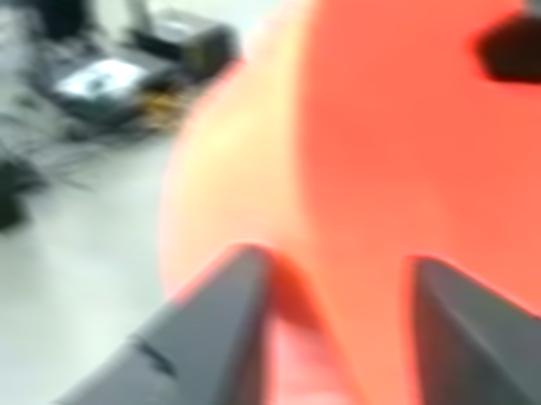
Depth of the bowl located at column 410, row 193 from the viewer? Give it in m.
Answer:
0.19 metres
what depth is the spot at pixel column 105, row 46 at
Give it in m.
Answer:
3.54 metres
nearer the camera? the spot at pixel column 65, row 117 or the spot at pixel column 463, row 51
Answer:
The spot at pixel column 463, row 51
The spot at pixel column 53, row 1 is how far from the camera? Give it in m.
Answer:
3.15 metres
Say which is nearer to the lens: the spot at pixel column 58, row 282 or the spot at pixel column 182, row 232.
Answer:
The spot at pixel column 182, row 232
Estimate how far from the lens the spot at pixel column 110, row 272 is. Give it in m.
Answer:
2.35 metres
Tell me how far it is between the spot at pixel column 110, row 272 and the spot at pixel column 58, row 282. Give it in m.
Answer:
0.17 metres
